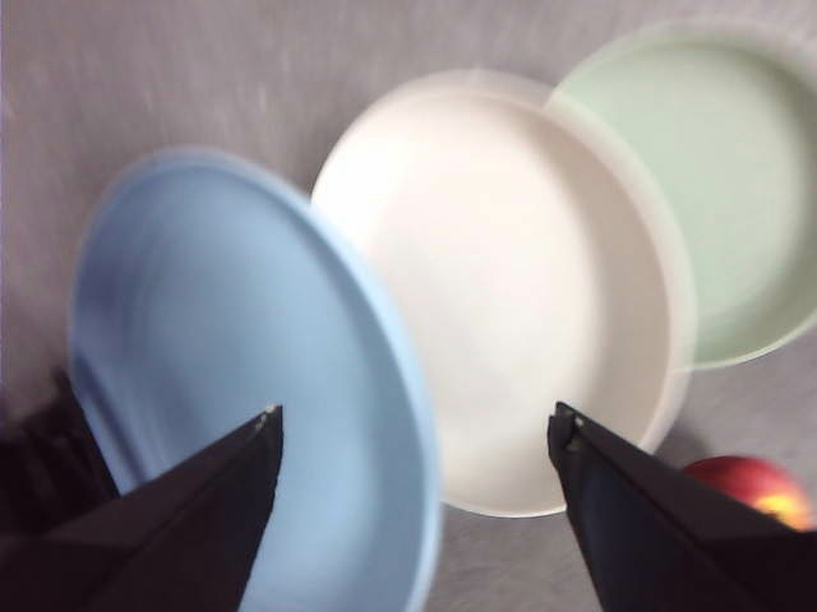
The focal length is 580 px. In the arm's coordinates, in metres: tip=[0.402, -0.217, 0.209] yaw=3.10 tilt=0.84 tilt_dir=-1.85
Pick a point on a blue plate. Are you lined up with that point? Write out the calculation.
Blue plate: at (222, 306)
Going straight down, the gripper lands at: (363, 477)
Gap right in the picture ≈ -0.055 m
Gap up in the picture ≈ 0.066 m
Picture right, in the arm's axes = (cos(yaw), sin(yaw)) = (cos(3.10), sin(3.10)) = (-0.999, 0.042)
Picture up, in the arm's axes = (-sin(yaw), cos(yaw)) = (-0.042, -0.999)
Move = gap right × picture right + gap up × picture up = -0.055 × (-0.999, 0.042) + 0.066 × (-0.042, -0.999) = (0.052, -0.068) m
Goal = tip + move = (0.402, -0.217) + (0.052, -0.068) = (0.454, -0.285) m
Distance to move = √(0.052² + (-0.068)²) = 0.086 m
Lined up (within 0.02 m)? 0.086 ≥ 0.02, so no
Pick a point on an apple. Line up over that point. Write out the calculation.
Apple: at (753, 481)
Going straight down, the gripper lands at: (363, 477)
Gap right in the picture ≈ 0.238 m
Gap up in the picture ≈ 0.021 m
Picture right, in the arm's axes = (cos(yaw), sin(yaw)) = (cos(3.10), sin(3.10)) = (-0.999, 0.042)
Picture up, in the arm's axes = (-sin(yaw), cos(yaw)) = (-0.042, -0.999)
Move = gap right × picture right + gap up × picture up = 0.238 × (-0.999, 0.042) + 0.021 × (-0.042, -0.999) = (-0.239, -0.011) m
Goal = tip + move = (0.402, -0.217) + (-0.239, -0.011) = (0.163, -0.228) m
Distance to move = √((-0.239)² + (-0.011)²) = 0.239 m
Lined up before moving (within 0.02 m)? 0.239 ≥ 0.02, so no
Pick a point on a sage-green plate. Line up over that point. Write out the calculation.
Sage-green plate: at (712, 107)
Going straight down, the gripper lands at: (363, 477)
Gap right in the picture ≈ 0.194 m
Gap up in the picture ≈ 0.214 m
Picture right, in the arm's axes = (cos(yaw), sin(yaw)) = (cos(3.10), sin(3.10)) = (-0.999, 0.042)
Picture up, in the arm's axes = (-sin(yaw), cos(yaw)) = (-0.042, -0.999)
Move = gap right × picture right + gap up × picture up = 0.194 × (-0.999, 0.042) + 0.214 × (-0.042, -0.999) = (-0.203, -0.206) m
Goal = tip + move = (0.402, -0.217) + (-0.203, -0.206) = (0.199, -0.423) m
Distance to move = √((-0.203)² + (-0.206)²) = 0.289 m
Lined up before moving (within 0.02 m)? 0.289 ≥ 0.02, so no
